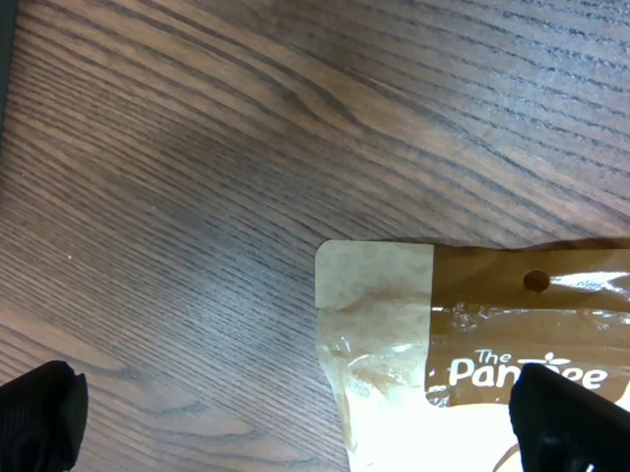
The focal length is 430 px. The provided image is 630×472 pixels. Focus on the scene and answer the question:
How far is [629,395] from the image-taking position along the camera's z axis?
16.0 centimetres

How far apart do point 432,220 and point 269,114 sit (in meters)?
0.071

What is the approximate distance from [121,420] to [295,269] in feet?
0.440

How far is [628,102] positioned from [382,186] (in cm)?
7.9

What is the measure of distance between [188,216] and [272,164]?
0.138ft

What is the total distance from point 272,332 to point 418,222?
7.7 cm

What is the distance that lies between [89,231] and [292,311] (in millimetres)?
95

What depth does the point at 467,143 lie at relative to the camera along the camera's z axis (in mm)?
149

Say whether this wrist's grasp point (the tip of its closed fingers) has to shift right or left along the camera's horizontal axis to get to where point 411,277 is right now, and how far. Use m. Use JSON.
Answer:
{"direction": "right", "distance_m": 0.043}

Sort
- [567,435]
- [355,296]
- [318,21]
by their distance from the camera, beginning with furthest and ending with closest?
[355,296] > [318,21] > [567,435]

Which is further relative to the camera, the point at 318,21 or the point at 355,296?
the point at 355,296

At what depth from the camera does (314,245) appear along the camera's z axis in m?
0.168

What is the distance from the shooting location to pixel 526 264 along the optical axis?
0.505 ft

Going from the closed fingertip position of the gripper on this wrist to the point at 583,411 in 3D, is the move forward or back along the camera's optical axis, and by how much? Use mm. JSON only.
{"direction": "back", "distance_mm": 19}

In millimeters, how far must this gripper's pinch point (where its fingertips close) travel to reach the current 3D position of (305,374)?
99

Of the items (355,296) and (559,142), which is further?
(355,296)

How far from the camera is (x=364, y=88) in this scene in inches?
5.79

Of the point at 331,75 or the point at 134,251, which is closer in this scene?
the point at 331,75

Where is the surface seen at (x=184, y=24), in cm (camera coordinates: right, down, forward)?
(-4.6, -7.5, 14.7)

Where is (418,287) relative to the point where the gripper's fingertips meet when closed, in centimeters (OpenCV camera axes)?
(4.5, -1.5, 6.4)

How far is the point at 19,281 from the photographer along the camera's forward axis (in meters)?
0.196

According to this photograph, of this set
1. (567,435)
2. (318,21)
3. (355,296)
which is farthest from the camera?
(355,296)

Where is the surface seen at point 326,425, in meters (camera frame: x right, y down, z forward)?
(0.005, 0.088, 0.197)

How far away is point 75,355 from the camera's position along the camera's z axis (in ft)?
0.676

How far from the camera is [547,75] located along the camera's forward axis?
13.9 centimetres

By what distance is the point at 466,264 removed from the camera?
0.158 metres

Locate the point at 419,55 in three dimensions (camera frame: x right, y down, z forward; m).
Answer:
(0.034, -0.059, 0.142)
